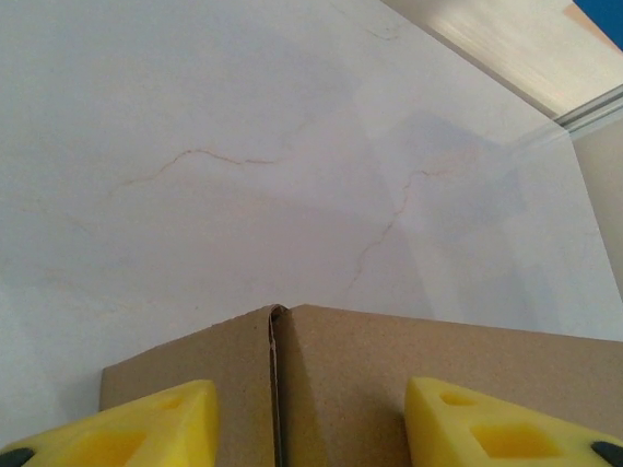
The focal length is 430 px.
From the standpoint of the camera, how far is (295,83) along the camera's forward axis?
14.72 inches

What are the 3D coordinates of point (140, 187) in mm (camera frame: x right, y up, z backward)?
(-103, 28, -255)

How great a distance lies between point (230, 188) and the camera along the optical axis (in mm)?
294

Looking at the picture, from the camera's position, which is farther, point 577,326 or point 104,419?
point 577,326

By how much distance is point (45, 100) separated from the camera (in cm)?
23.8

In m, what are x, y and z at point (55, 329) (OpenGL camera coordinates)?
(-0.124, -0.047, -0.203)

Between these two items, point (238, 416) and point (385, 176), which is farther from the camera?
point (385, 176)

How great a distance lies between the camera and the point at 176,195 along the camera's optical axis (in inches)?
10.56

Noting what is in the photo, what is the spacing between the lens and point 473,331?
0.138 m

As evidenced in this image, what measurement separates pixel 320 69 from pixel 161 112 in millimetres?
178

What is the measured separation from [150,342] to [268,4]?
1.028 ft

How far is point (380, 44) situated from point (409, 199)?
19.3cm

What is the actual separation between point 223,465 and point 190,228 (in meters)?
0.179

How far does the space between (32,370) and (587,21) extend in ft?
2.451

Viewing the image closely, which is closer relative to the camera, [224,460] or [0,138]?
[224,460]

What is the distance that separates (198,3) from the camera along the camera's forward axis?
13.26 inches

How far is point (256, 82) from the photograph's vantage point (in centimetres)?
34.5

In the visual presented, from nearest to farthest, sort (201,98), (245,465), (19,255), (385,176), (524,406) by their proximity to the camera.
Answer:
(245,465) → (524,406) → (19,255) → (201,98) → (385,176)

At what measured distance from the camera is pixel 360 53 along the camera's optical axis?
1.487 feet

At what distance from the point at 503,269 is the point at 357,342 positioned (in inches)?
16.69

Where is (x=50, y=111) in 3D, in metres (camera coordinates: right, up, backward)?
(-0.147, 0.069, -0.238)

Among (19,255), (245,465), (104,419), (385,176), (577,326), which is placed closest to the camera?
(104,419)

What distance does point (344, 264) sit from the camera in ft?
1.100
